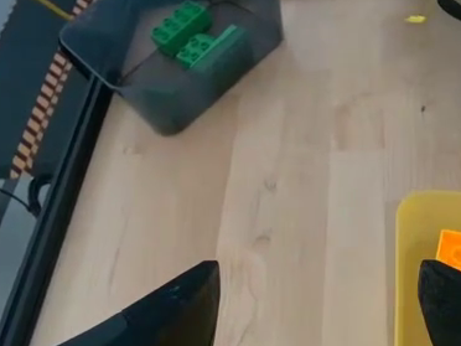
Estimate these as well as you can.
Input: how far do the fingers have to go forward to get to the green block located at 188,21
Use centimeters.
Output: Close to 37.6 cm.
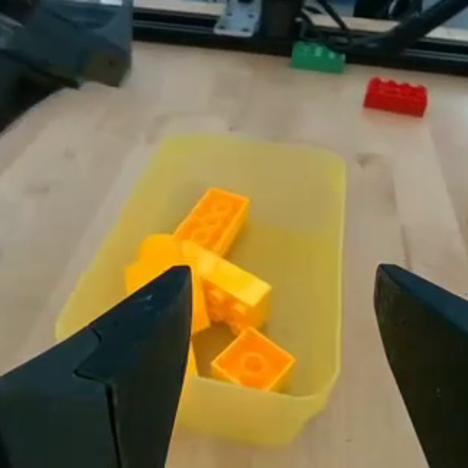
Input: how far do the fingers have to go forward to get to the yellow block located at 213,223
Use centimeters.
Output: Close to 20.6 cm.
